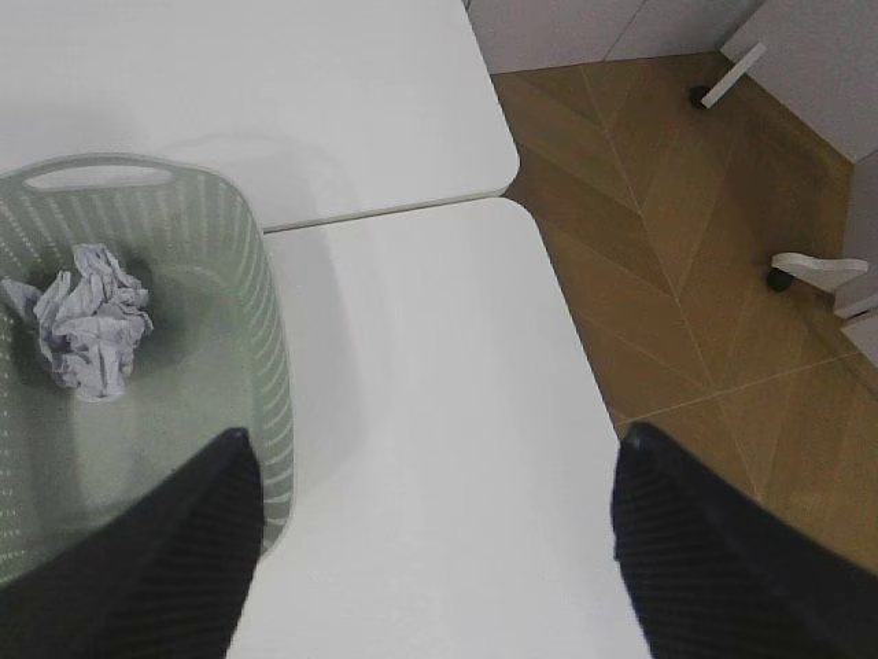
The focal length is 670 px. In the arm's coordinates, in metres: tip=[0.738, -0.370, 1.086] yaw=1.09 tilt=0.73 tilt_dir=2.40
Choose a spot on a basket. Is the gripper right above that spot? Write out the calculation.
Basket: pixel (261, 345)
Going straight down, the gripper lands at: (313, 479)
Gap right in the image ≈ -0.034 m
Gap up in the image ≈ 0.077 m
Image right, in the arm's axes = (cos(yaw), sin(yaw)) = (cos(1.09), sin(1.09)) = (0.462, 0.887)
Image up, in the arm's axes = (-sin(yaw), cos(yaw)) = (-0.887, 0.462)
Move = gap right × image right + gap up × image up = -0.034 × (0.462, 0.887) + 0.077 × (-0.887, 0.462) = (-0.084, 0.005) m
Target = tip + move = (0.738, -0.370) + (-0.084, 0.005) = (0.654, -0.365) m
Distance to move = √((-0.084)² + 0.005²) = 0.084 m
Lined up (within 0.02 m)? 0.084 ≥ 0.02, so no
